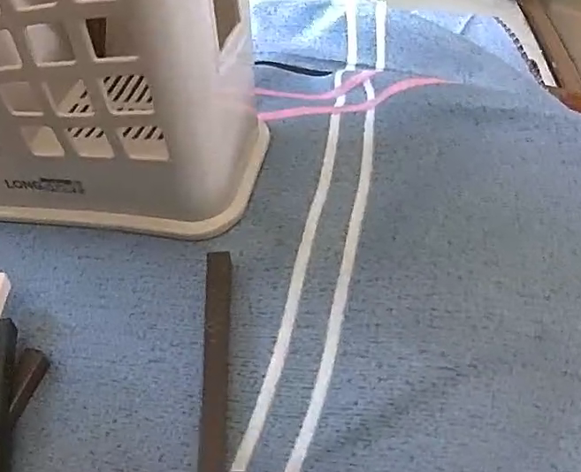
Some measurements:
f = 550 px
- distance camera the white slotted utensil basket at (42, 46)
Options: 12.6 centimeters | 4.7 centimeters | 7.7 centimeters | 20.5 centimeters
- 12.6 centimeters
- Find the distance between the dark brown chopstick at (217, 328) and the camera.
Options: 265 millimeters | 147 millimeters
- 147 millimeters
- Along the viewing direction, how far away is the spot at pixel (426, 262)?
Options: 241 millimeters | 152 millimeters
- 152 millimeters
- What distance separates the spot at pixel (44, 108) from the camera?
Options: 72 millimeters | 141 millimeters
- 141 millimeters
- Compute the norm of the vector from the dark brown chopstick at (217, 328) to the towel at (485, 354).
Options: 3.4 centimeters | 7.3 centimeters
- 7.3 centimeters
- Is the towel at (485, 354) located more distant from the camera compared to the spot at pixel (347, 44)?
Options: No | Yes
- No
